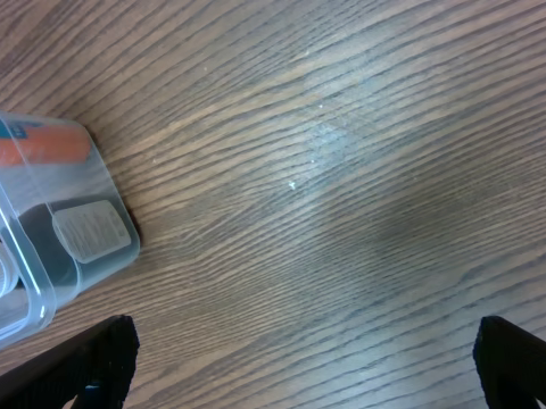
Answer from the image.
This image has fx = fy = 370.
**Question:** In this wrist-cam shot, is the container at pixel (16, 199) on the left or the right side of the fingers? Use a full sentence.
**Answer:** With the gripper as reference, the container at pixel (16, 199) sits to the left.

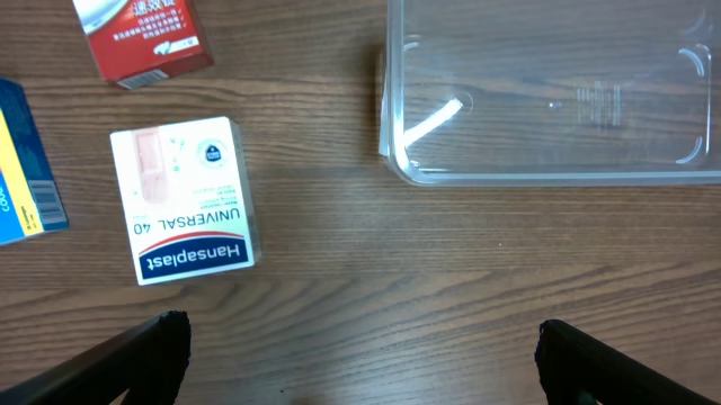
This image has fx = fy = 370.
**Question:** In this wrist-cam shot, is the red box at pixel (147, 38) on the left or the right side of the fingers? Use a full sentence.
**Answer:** With the gripper as reference, the red box at pixel (147, 38) sits to the left.

